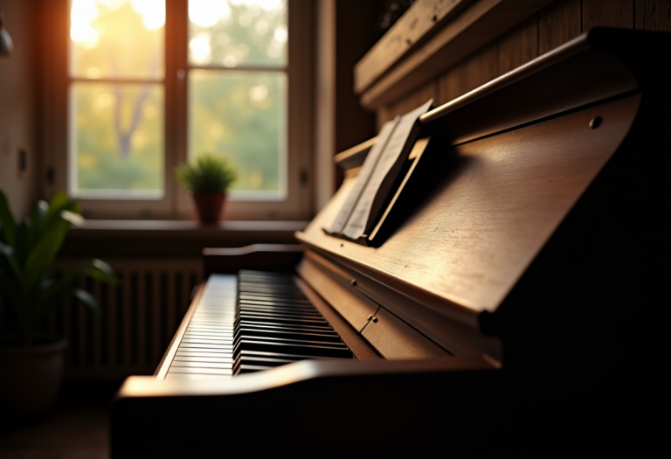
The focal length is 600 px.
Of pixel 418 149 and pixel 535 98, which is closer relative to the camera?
pixel 535 98

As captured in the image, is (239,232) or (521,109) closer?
(521,109)

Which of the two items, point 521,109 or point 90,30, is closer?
point 521,109

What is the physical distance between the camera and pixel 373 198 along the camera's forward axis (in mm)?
1244

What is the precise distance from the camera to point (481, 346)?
66cm

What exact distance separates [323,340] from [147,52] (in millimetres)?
2752

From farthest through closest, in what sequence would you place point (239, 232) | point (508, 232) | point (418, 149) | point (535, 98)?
point (239, 232), point (418, 149), point (535, 98), point (508, 232)

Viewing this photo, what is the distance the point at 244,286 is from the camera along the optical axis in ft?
5.59

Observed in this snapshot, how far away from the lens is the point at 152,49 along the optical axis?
131 inches

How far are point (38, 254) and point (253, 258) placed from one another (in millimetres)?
1004

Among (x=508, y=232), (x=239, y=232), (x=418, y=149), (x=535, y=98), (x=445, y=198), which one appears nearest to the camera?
(x=508, y=232)

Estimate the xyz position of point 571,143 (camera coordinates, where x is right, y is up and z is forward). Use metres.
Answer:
(0.29, 0.10, 0.73)

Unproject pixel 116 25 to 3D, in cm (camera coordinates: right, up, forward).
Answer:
(-121, 112, 332)

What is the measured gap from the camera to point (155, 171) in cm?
334

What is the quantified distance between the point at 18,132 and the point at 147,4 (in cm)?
99

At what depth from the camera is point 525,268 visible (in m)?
0.60

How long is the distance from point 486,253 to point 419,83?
1.47m

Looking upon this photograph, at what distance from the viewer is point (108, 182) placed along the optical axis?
131 inches

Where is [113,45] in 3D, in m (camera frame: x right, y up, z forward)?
(-1.23, 1.02, 3.31)

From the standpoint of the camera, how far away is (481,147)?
1039mm

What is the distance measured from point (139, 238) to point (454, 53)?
1.97 m

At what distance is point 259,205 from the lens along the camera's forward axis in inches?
133

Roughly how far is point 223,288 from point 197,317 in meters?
0.48
